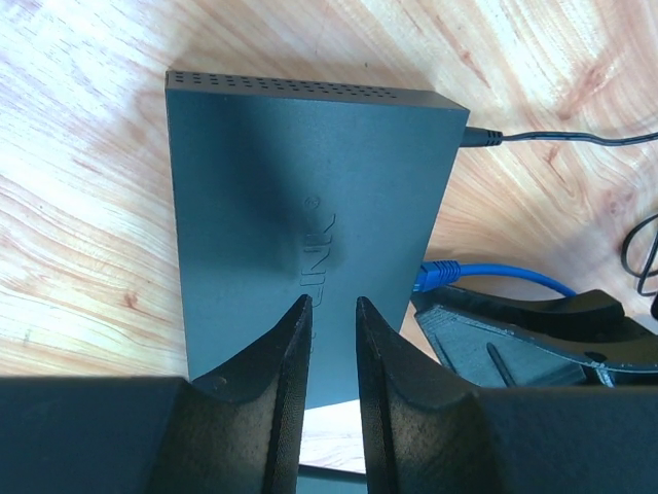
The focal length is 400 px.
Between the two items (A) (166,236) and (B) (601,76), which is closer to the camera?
(A) (166,236)

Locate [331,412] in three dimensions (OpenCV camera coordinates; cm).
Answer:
(-0.3, 10.8, 26.6)

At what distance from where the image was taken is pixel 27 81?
11.6 cm

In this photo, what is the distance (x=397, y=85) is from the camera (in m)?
0.15

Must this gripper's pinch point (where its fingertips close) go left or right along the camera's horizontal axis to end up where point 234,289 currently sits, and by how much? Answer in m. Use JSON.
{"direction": "left", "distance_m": 0.036}

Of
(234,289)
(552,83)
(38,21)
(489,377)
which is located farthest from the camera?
(489,377)

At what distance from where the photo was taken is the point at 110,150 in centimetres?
13.3

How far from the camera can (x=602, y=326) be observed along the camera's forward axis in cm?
21.9

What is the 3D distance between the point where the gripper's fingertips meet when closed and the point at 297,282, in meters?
0.02

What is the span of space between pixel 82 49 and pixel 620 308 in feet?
0.88

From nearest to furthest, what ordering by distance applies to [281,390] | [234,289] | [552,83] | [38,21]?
[281,390]
[38,21]
[234,289]
[552,83]

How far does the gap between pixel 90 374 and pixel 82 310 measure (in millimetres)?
39

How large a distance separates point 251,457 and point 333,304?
4.58 inches

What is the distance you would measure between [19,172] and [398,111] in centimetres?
12.4

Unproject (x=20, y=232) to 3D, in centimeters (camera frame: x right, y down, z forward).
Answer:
(-11.1, -0.6, 13.9)

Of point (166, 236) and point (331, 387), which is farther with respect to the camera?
point (331, 387)

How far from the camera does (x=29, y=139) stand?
0.407ft

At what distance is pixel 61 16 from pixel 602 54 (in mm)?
203

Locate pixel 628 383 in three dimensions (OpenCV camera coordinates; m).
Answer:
(0.136, 0.062, 0.184)

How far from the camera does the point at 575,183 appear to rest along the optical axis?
213 mm

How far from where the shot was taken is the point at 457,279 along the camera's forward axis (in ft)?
0.68

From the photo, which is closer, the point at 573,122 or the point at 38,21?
the point at 38,21

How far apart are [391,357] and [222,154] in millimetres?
75

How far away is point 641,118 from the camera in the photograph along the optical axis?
0.20m

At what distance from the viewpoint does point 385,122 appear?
13.0 cm

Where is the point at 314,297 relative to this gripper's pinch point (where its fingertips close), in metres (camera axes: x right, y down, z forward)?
(-0.008, -0.001, 0.015)

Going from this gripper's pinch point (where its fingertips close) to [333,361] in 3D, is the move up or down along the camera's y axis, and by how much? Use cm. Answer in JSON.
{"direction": "down", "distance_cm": 3.3}
